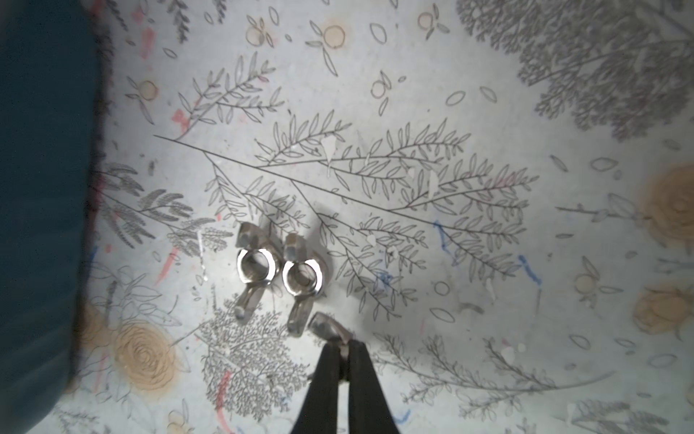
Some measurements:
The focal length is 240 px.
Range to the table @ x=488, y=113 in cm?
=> ~9.4 cm.
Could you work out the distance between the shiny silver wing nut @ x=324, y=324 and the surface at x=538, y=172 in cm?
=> ~10.3 cm.
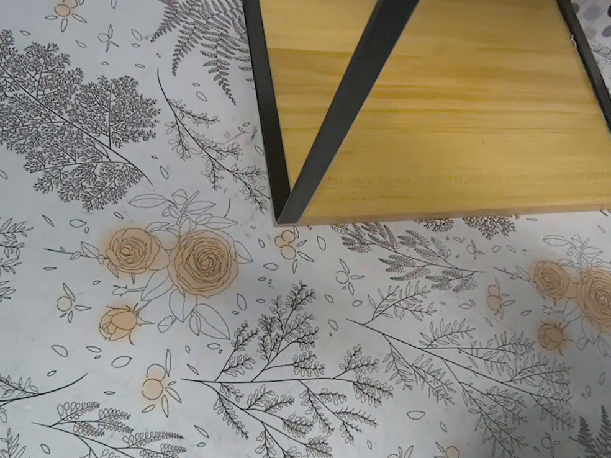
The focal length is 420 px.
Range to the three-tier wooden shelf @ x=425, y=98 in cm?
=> ~33.6 cm.
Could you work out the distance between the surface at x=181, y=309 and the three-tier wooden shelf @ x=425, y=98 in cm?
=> ~23.4 cm.
